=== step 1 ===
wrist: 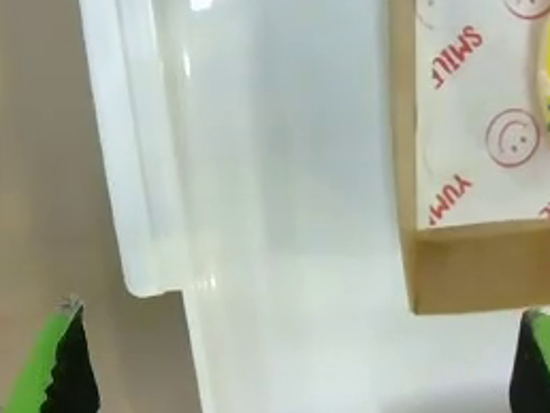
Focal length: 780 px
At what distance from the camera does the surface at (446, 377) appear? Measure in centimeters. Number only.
22.6
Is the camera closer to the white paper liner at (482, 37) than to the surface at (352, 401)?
yes
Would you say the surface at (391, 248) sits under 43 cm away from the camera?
yes
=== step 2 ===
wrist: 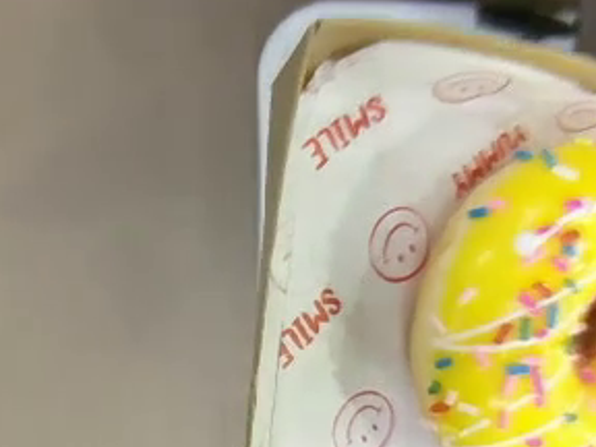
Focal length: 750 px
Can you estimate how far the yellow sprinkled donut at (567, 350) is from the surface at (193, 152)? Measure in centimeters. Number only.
30.8
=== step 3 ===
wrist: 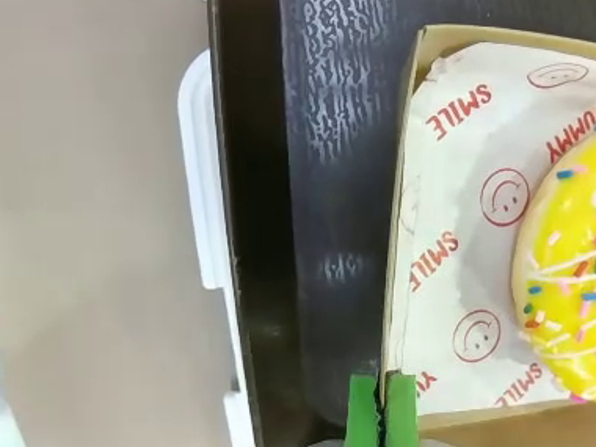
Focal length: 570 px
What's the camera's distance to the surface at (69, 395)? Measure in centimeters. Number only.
48.5
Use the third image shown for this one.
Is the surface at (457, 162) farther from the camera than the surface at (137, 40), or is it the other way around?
surface at (137, 40)
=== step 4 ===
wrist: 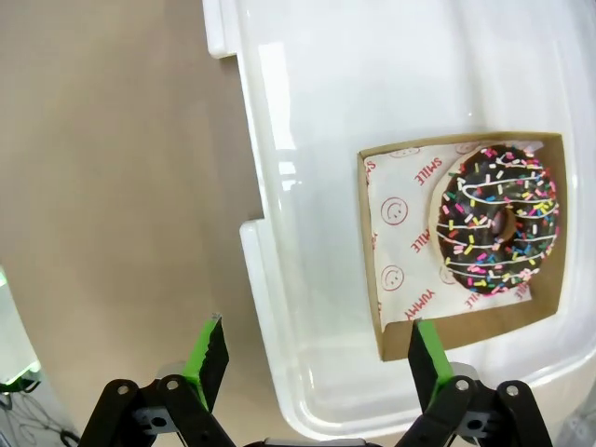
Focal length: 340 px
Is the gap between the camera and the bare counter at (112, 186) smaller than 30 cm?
yes
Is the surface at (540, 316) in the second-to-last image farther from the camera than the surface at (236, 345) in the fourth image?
no
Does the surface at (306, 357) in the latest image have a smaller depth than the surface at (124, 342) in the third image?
yes
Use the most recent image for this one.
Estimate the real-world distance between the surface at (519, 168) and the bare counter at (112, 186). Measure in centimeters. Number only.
24.7
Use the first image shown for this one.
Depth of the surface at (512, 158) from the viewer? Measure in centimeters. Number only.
20.6
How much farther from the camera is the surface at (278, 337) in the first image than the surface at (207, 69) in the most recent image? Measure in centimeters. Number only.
4.6
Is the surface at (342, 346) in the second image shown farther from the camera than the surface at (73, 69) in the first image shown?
no
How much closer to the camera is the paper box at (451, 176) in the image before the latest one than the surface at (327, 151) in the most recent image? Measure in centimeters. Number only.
2.4
